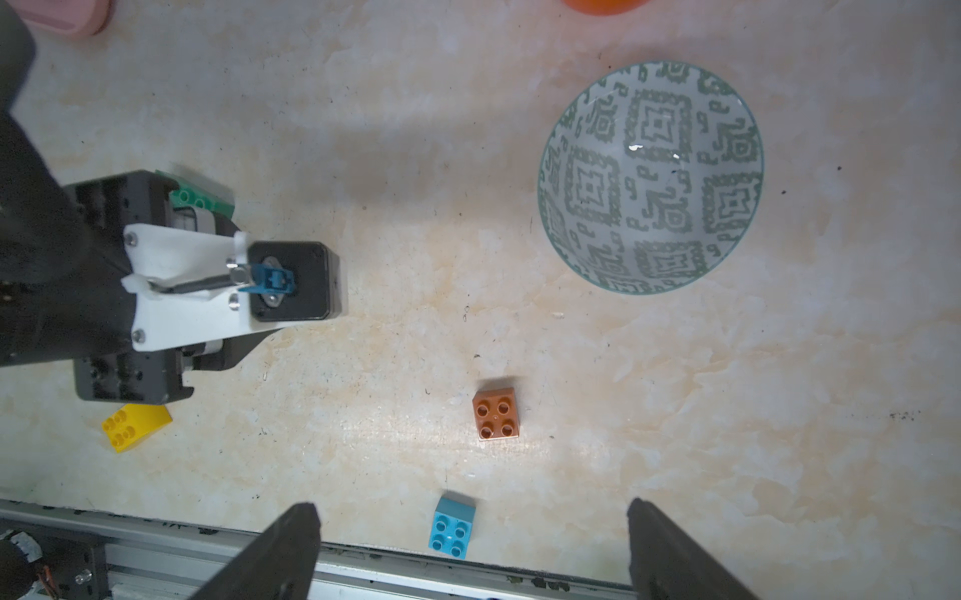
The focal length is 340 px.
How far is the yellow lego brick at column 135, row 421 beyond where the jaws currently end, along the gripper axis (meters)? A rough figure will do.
0.18 metres

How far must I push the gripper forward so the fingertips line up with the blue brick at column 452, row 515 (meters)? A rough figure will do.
0.11 metres

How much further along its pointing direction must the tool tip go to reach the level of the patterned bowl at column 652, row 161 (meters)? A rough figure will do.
0.17 metres

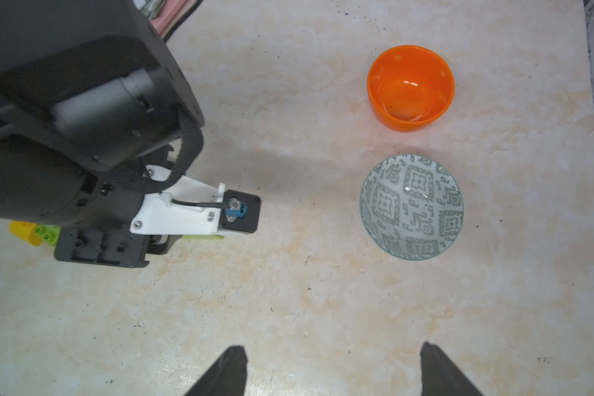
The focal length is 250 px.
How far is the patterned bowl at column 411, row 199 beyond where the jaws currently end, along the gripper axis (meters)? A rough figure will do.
0.23 metres

